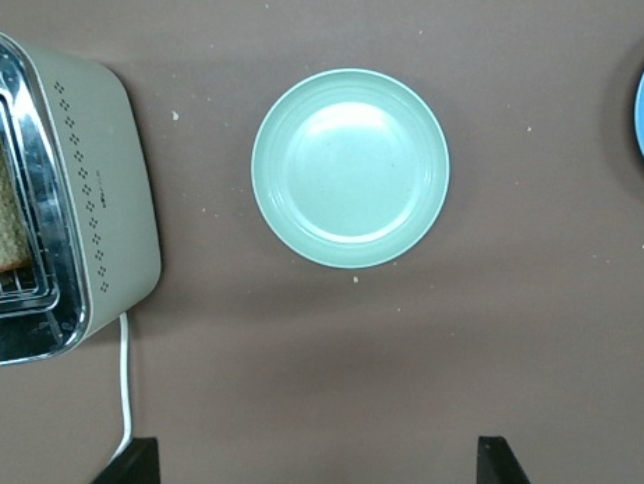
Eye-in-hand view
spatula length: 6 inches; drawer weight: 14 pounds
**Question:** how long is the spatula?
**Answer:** the spatula is 6 inches long.

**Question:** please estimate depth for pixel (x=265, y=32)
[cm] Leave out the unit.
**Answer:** 54.7

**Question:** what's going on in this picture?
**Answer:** a toaster with bread in it sits on a brownish-grey surface next to a mint green plate, with a bit of something blue at the right edge and two dark gripper tips at the bottom.

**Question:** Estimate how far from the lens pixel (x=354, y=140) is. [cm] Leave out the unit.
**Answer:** 55.3

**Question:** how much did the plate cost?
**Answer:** can't tell from a photo

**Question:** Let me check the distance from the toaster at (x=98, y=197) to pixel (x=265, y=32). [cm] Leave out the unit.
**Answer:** 23.4

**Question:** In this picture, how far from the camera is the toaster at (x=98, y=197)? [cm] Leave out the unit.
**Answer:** 45.3

